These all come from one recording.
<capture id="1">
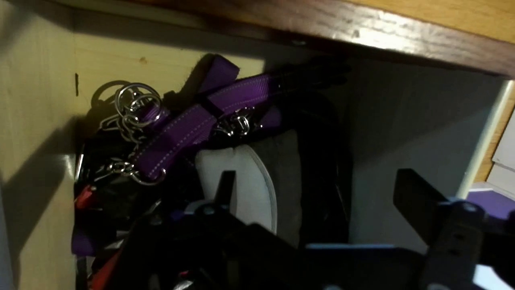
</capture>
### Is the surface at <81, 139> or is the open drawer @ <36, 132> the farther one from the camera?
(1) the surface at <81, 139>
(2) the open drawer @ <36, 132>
(1)

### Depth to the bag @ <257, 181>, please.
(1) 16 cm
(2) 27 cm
(2)

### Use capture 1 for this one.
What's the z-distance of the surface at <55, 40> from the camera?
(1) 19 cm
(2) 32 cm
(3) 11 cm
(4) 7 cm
(1)

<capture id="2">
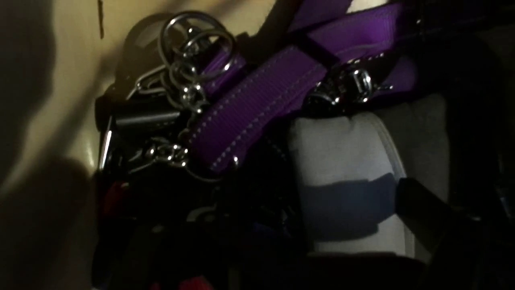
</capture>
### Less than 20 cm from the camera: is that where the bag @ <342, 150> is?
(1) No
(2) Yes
(2)

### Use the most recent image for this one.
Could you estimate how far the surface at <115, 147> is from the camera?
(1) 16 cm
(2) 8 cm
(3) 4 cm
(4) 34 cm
(1)

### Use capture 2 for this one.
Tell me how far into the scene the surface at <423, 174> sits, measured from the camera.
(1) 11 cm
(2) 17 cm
(2)

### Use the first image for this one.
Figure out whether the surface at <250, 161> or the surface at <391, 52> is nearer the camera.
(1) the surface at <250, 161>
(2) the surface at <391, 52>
(2)

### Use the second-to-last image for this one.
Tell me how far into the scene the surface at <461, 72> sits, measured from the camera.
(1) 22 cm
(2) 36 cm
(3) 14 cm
(1)

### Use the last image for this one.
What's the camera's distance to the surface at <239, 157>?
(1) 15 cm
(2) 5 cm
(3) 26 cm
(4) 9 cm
(1)

